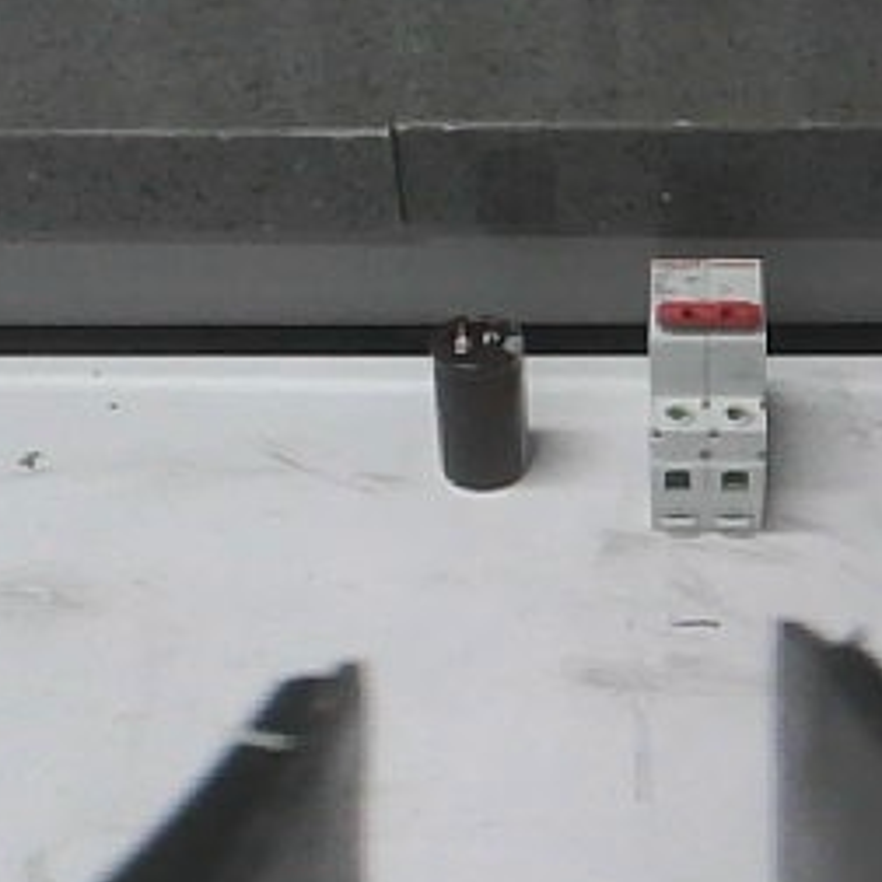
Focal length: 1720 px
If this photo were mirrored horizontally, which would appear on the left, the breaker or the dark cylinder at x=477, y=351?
the breaker
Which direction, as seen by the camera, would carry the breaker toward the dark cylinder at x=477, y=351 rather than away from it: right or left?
left
